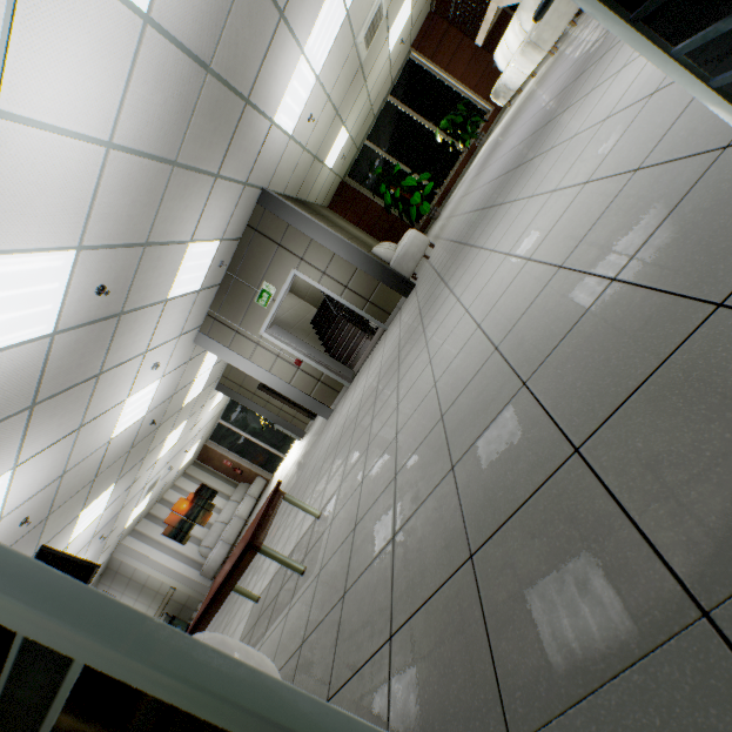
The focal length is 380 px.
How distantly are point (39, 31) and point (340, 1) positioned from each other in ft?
16.2

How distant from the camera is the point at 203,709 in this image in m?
0.65

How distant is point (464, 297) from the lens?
10.6ft

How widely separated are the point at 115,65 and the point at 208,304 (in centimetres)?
493

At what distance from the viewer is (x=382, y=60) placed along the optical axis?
910 centimetres

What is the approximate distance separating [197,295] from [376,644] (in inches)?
259

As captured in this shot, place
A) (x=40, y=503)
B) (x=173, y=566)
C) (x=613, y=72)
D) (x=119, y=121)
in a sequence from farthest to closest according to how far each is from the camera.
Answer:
(x=173, y=566), (x=40, y=503), (x=119, y=121), (x=613, y=72)

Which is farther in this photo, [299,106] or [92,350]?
[299,106]

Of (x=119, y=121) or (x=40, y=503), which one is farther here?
(x=40, y=503)

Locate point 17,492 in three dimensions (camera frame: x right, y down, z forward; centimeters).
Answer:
(-459, 167, 496)

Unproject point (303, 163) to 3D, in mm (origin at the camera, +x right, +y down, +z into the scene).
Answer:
(-1334, -4335, 8058)

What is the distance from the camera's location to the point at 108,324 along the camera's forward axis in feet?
15.5

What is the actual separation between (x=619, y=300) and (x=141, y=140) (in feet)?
13.8

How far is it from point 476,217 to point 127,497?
10690 mm

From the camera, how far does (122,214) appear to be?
387 centimetres

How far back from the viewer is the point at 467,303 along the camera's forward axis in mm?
3070

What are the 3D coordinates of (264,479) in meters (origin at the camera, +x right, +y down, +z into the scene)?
(-4.46, 5.03, 16.63)

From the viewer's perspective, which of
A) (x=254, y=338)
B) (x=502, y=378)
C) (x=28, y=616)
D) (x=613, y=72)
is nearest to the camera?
(x=28, y=616)

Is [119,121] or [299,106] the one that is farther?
[299,106]

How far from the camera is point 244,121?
5013 millimetres

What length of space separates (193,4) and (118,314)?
3.38m

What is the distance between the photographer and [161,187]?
4.20 meters

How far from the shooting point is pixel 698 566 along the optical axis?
2.20ft
